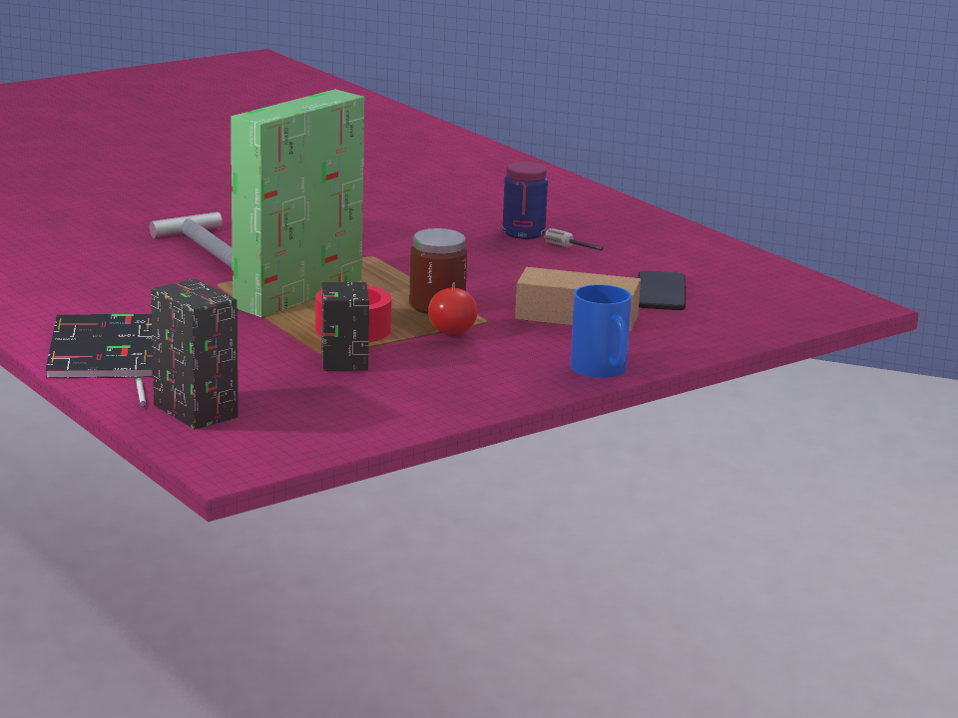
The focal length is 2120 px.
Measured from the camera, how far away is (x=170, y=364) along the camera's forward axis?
259.8cm

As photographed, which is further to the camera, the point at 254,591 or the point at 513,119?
the point at 513,119

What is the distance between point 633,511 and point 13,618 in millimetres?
1301

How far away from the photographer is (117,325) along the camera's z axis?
2871mm

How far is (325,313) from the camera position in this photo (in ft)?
8.991

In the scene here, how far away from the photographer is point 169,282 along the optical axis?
10.067ft

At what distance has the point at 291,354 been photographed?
2.827 meters

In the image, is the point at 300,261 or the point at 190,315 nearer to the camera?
the point at 190,315

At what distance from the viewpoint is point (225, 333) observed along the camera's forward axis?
8.436ft

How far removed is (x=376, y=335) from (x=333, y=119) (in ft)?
1.047

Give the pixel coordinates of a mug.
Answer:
[600, 330]

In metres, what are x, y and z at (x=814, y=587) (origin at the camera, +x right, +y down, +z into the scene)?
(0.656, 0.448, 4.140)

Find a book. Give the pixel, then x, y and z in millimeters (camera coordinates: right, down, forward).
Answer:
[101,346], at (-499, -16, 2798)

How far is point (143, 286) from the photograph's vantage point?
3.049 meters

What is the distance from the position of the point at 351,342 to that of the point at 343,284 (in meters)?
0.084

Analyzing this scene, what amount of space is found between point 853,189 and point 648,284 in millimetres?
2108

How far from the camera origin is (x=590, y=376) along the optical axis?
2.790 metres

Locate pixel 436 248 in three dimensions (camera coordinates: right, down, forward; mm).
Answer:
(-59, -153, 2938)
